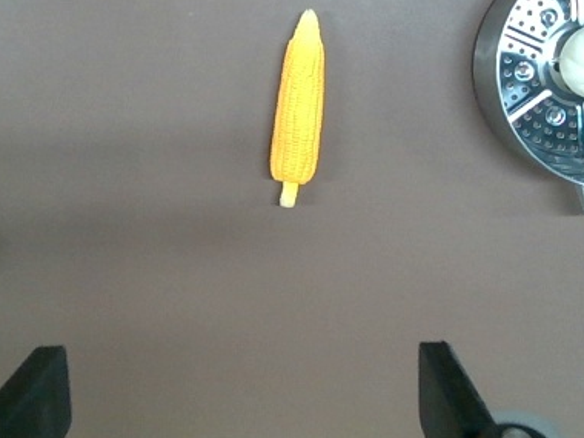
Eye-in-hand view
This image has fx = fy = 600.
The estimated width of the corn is 2 inches.
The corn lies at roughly 24 inches from the camera.
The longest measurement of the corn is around 8 inches.
